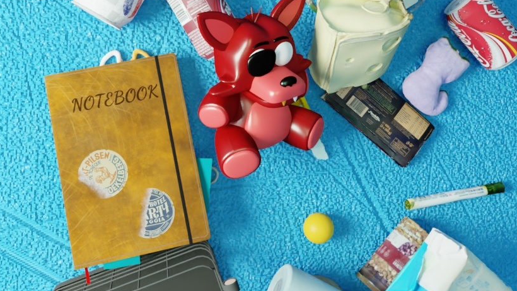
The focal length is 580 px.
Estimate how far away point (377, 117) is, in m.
0.78
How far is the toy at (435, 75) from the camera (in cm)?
79.4
